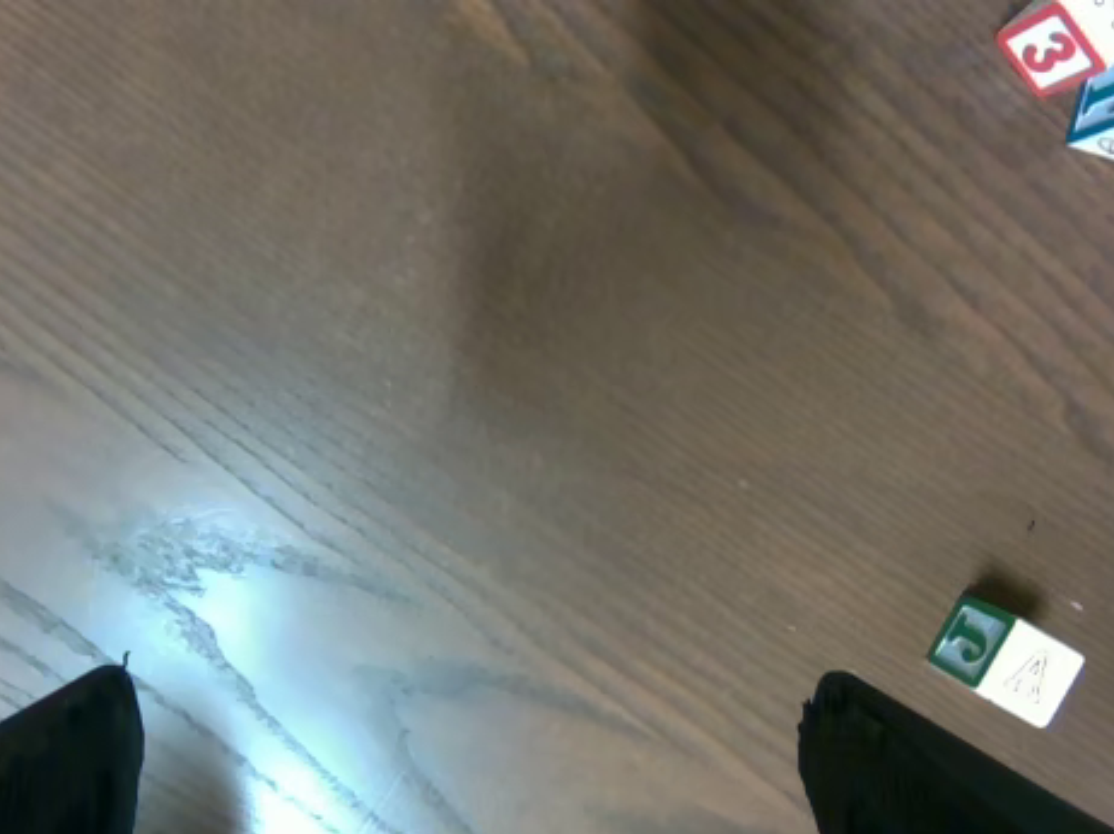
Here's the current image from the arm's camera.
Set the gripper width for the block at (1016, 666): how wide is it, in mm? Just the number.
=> 28
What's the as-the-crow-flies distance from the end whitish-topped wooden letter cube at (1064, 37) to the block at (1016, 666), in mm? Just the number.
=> 216
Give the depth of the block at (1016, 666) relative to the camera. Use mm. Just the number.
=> 269
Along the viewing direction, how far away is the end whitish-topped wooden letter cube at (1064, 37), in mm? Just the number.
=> 263
